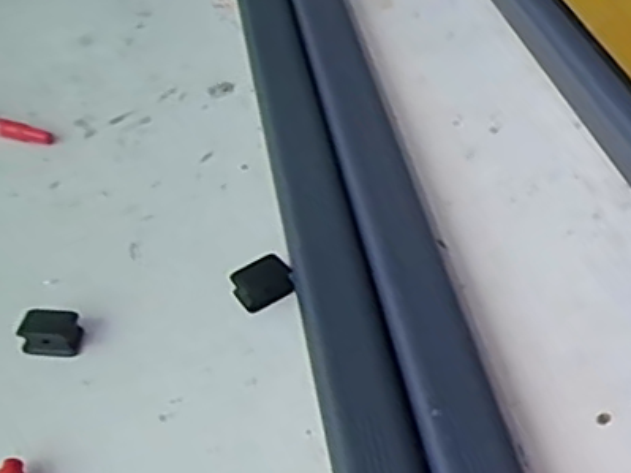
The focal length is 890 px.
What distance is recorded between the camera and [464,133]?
0.419 meters

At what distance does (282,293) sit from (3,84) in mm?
222

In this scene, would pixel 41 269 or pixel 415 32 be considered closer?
pixel 41 269

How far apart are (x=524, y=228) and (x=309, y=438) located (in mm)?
133

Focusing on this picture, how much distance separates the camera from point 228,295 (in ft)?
1.162

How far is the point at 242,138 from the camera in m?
0.427

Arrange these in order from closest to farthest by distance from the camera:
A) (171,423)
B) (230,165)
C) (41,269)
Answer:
(171,423), (41,269), (230,165)

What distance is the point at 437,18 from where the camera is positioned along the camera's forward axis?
1.632 ft

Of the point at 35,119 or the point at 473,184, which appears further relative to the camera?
the point at 35,119

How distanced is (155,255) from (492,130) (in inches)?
6.54

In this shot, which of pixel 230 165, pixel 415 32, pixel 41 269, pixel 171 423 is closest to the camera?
pixel 171 423

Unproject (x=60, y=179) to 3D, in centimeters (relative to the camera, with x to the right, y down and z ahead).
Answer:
(-11.9, -2.7, 41.4)

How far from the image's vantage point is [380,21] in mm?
500

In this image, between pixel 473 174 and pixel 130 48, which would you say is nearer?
pixel 473 174

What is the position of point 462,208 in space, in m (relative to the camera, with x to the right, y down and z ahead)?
(0.062, -0.012, 0.382)

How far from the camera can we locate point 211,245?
1.230 feet

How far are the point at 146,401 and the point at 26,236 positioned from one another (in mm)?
110

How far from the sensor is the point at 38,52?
1.607 ft

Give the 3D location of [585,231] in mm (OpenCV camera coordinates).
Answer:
(110, -2, 369)

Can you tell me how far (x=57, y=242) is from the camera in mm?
382

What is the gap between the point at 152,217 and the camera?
15.41 inches

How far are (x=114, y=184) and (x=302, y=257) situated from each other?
104mm

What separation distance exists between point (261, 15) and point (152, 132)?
110 millimetres
